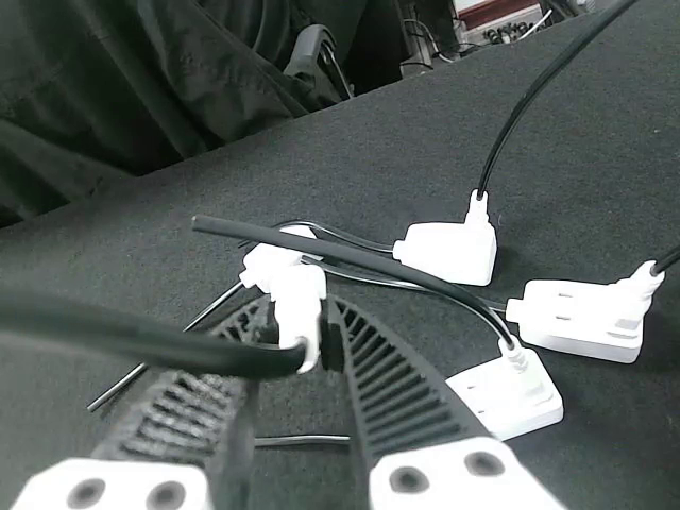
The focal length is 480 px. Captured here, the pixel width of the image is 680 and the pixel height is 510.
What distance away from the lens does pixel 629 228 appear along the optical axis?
24.4cm

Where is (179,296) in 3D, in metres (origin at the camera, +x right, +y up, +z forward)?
(-0.114, -0.036, 0.356)

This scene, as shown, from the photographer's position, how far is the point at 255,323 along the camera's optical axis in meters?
0.122

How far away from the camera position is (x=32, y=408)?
35.5 centimetres

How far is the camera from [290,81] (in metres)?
0.489

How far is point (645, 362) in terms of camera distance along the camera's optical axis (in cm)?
20.7

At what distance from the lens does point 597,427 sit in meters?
0.200

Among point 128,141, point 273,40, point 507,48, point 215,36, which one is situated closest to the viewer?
point 507,48

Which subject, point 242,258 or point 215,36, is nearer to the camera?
point 242,258

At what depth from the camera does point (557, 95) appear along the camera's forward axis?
317 mm

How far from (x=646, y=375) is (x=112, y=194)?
0.458 meters

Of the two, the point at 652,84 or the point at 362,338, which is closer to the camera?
the point at 362,338

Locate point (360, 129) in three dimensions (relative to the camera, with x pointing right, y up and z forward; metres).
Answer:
(0.021, 0.094, 0.379)

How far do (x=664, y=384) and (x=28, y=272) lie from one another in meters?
0.505

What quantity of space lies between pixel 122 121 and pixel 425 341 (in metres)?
0.342

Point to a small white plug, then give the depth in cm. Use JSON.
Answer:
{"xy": [289, 285], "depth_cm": 12.9}

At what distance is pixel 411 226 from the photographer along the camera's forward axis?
279 mm

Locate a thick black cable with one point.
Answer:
[139,338]

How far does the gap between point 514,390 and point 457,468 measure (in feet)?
0.446
